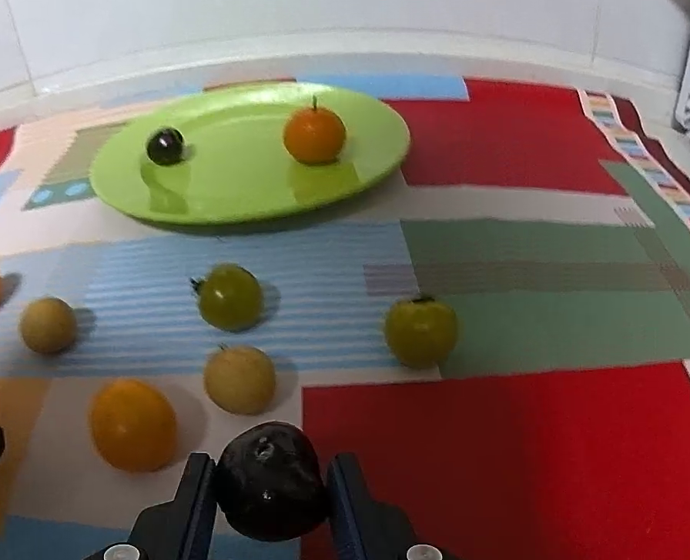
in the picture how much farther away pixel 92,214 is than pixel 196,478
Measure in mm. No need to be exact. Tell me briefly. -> 183 mm more distance.
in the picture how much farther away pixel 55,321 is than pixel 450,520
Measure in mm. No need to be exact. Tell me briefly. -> 41 mm more distance.
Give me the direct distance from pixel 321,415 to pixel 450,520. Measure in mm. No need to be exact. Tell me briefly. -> roughly 61 mm
